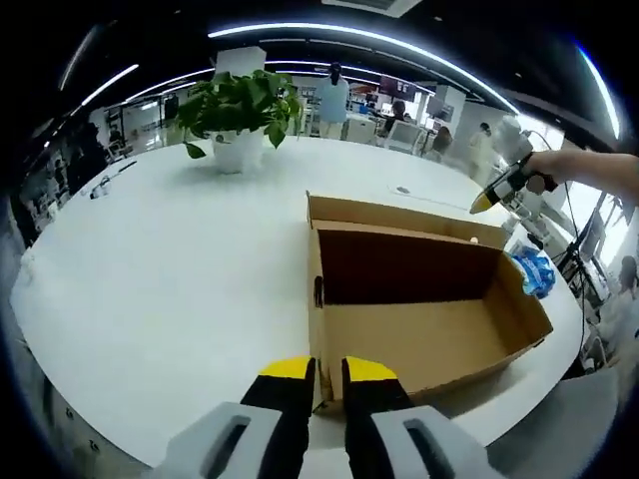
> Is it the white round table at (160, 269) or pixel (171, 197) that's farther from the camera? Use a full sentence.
When the white round table at (160, 269) and pixel (171, 197) are compared by camera distance, the farther is pixel (171, 197).
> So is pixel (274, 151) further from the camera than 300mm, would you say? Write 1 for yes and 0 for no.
1
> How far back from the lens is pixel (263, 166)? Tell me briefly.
The estimated depth of pixel (263, 166) from the camera is 550mm.
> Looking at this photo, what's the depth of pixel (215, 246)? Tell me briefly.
Pixel (215, 246) is at a depth of 288mm.
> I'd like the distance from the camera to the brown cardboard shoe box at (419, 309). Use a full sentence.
From where the picture was taken, the brown cardboard shoe box at (419, 309) is about 253mm away.
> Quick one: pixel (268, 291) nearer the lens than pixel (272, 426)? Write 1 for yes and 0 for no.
0
